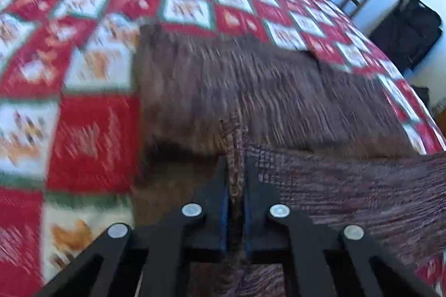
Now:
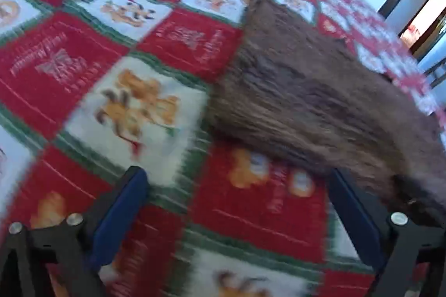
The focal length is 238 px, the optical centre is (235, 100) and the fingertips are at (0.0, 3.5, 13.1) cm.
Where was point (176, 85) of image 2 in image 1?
[99, 216]
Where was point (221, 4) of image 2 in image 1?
[105, 64]
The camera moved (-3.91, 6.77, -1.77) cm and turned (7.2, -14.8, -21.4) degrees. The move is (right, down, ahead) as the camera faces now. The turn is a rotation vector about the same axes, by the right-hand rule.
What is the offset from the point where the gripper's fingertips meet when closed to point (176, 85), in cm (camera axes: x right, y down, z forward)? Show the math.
In image 1: (99, 216)
Lens distortion: too large to triangulate
Estimated depth ≈ 15.0 cm
Right of the camera = (x - centre x) · depth / focal length = (176 - 235) · 15.0 / 238 = -3.7 cm
Down from the camera = (y - centre y) · depth / focal length = (85 - 100) · 15.0 / 238 = -0.9 cm
Offset = (right, down, depth) - fingertips = (-3.7, -0.9, 15.0) - (0.0, 3.5, 13.1) = (-3.7, -4.4, 1.9) cm
Would closing now pinch that exact spot? no
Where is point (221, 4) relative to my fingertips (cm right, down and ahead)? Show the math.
In image 1: (105, 64)
Lens distortion: noticeable, but triangulation still works here
With the camera's turn undone = (105, 64) rotated by (-7.2, 14.8, 21.4) degrees = (191, 66)
Disparity in y = 66 - 4 = 62 px
Pixels from centre = 66 - 100 = -34 px
Depth = (focal length · move down - pixels from centre · move ahead) / disparity = (238 · 6.77 - (-34) · (-1.77)) / 62 = (1611.26 - 60.18) / 62 = 1551.08 / 62 = 25.0 cm
Right of the camera ≈ -1.7 cm
Down from the camera ≈ -10.7 cm
Offset = (right, down, depth) - fingertips = (-1.7, -10.7, 25.0) - (0.0, 3.5, 13.1) = (-1.7, -14.2, 11.9) cm
Would closing now pinch that exact spot? no
